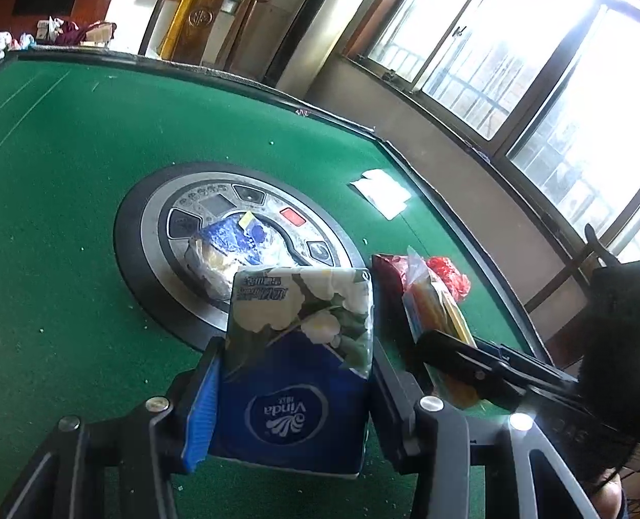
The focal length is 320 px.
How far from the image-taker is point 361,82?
179.1 centimetres

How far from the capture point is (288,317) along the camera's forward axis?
0.336 ft

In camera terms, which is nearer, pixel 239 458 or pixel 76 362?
pixel 239 458

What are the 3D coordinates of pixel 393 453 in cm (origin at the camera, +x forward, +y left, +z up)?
(6.8, -2.0, -4.9)

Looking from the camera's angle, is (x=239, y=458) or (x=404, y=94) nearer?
(x=239, y=458)

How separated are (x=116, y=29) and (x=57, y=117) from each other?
7.060 ft

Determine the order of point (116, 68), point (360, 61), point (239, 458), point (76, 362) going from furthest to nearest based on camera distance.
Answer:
point (360, 61)
point (116, 68)
point (76, 362)
point (239, 458)

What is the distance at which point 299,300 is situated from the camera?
0.105 metres

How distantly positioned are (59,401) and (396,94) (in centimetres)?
189.9

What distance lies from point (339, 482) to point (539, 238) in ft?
4.072

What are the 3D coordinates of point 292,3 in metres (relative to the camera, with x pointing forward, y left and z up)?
(1.664, 0.149, 1.792)

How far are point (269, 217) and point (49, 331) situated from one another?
0.210m

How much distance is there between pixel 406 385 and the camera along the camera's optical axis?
87 mm

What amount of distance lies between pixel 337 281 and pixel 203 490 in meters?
0.121

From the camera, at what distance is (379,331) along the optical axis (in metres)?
0.261

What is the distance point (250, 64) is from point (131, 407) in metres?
2.408

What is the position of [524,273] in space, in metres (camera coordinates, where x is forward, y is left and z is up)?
(1.072, -0.817, -0.052)

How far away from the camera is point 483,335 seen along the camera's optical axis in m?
0.363

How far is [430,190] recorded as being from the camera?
64.5 centimetres

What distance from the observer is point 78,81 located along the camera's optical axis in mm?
293

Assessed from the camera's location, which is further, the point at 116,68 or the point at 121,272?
the point at 116,68

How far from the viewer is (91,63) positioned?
349 millimetres

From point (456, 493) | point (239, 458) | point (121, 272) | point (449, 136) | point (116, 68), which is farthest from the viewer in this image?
point (449, 136)
